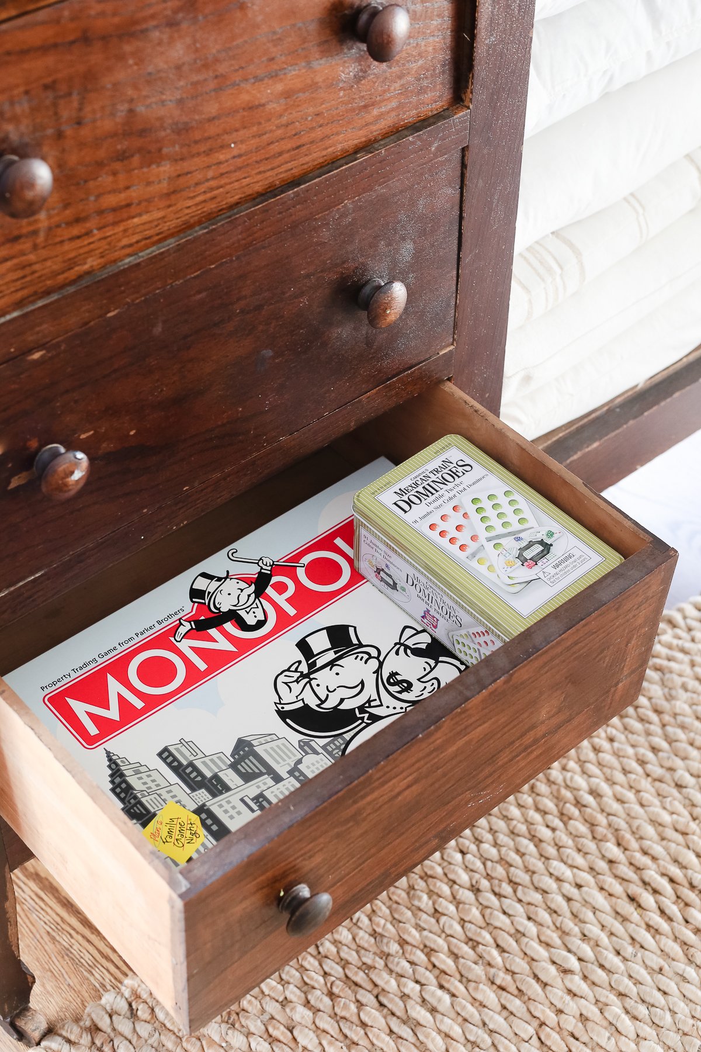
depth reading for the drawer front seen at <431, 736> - 113.9 cm
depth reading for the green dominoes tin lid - 127.5 cm
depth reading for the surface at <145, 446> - 118.7 cm
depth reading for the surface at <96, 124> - 104.4 cm
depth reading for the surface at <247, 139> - 112.3 cm
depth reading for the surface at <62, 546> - 118.1 cm
